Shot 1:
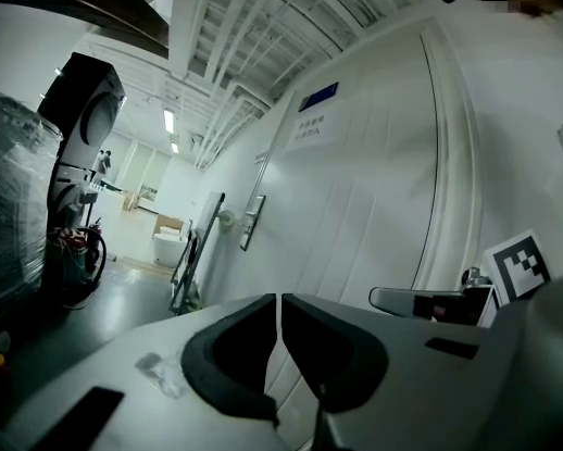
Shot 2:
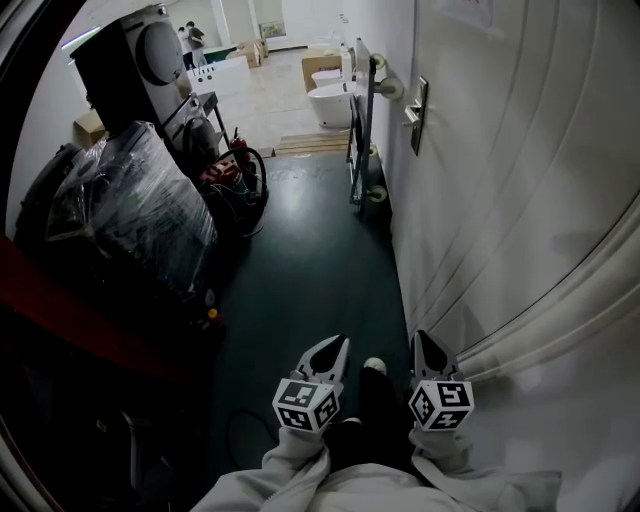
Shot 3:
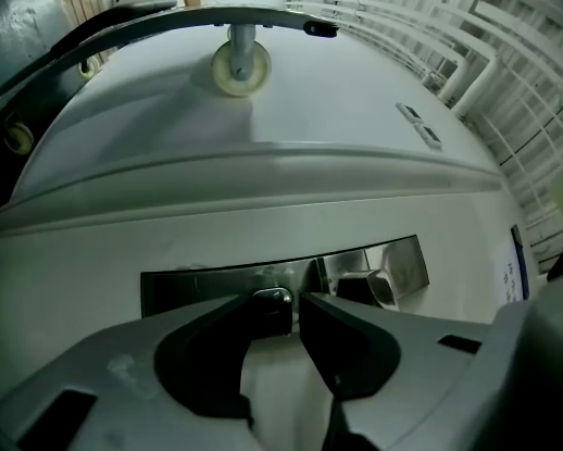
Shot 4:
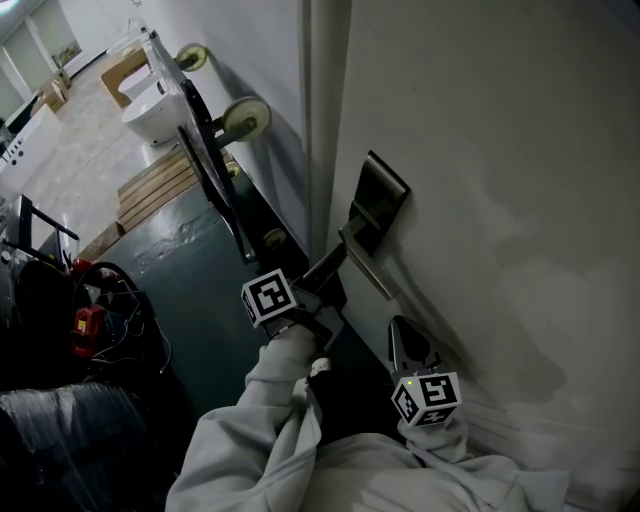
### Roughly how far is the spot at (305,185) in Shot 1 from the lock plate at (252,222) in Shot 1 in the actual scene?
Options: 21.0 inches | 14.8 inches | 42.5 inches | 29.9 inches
14.8 inches

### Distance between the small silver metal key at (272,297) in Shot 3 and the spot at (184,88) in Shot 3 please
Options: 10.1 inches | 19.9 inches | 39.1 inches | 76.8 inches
19.9 inches

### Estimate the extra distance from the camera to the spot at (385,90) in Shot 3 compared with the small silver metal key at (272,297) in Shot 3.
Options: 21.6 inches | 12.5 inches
12.5 inches

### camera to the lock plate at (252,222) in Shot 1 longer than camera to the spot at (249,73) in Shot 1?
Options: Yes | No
No

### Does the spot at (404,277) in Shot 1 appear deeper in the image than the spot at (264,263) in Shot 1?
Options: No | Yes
No

